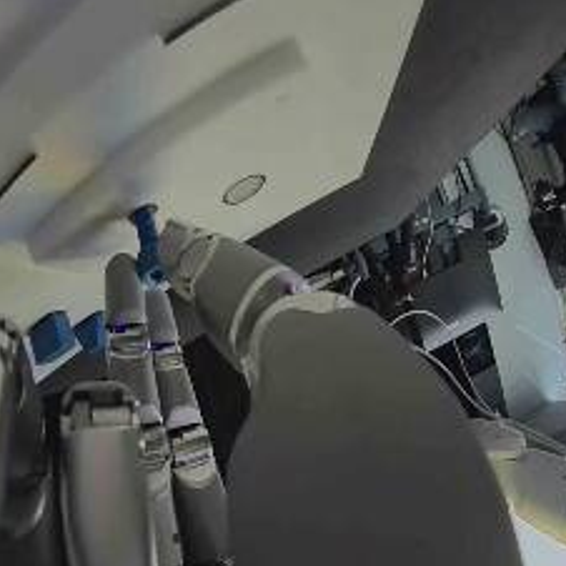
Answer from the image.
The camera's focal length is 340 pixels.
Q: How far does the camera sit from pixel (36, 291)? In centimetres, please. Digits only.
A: 12.9
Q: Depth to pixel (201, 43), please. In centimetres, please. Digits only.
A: 8.2
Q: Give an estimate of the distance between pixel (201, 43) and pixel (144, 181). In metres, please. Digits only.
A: 0.046
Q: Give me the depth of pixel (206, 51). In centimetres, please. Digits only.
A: 8.5
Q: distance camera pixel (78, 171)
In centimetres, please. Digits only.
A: 9.4
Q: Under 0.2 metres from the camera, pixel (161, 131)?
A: yes
